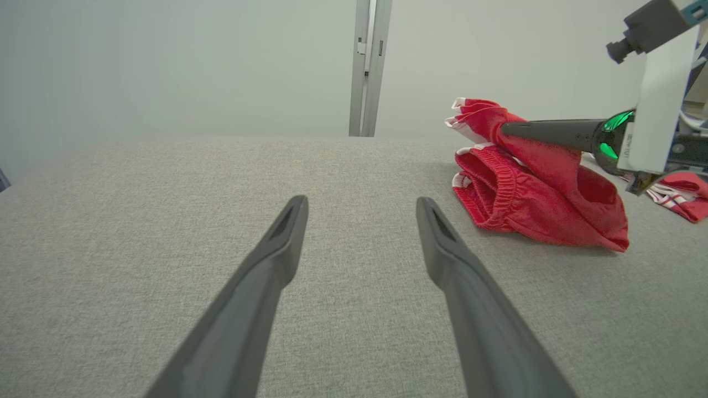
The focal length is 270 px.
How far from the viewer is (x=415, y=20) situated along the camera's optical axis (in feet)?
2.157

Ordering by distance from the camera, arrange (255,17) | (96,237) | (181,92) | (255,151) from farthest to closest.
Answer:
(181,92) → (255,17) → (255,151) → (96,237)

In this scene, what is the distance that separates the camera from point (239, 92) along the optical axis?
69.7cm

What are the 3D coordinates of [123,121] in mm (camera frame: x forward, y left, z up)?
(689, 608, 180)

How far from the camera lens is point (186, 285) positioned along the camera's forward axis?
20.5 cm

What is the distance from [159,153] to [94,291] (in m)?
0.243

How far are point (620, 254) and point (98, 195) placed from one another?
0.569 meters

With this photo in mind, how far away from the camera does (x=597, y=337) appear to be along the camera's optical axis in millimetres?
201

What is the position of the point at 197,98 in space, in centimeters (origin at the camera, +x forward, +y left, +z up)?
(68.9, 40.4, 23.6)

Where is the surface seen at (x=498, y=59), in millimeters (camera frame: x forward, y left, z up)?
(740, -401, 361)

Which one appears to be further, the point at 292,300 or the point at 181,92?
the point at 181,92

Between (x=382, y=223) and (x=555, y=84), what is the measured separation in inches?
34.17

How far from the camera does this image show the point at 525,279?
0.236 metres

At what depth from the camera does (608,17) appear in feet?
2.335

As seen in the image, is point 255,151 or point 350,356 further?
point 255,151

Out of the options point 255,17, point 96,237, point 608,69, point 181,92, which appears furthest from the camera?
point 608,69

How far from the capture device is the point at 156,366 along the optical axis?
0.162 metres

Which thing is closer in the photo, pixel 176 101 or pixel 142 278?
pixel 142 278

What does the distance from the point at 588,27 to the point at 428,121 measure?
50.7cm

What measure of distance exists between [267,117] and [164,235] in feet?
1.834

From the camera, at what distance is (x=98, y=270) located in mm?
209

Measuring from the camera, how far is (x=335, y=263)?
0.233 meters

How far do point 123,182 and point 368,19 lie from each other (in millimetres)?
614
